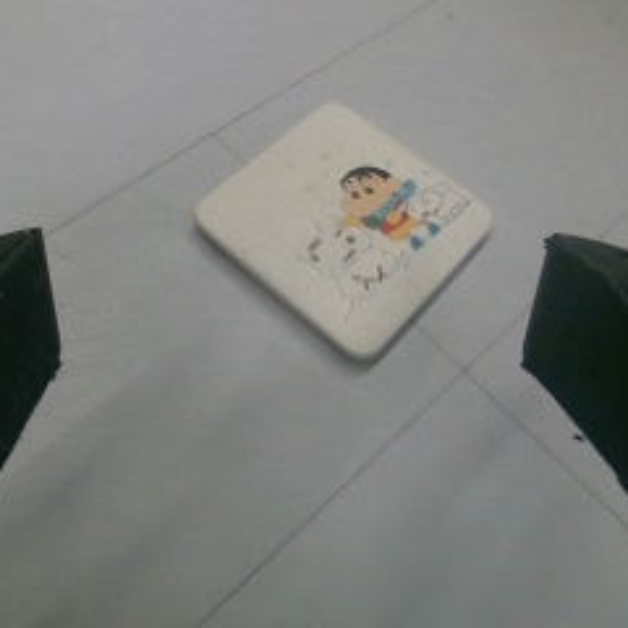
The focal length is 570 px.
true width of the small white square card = 5.6 cm
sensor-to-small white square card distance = 14.1 cm
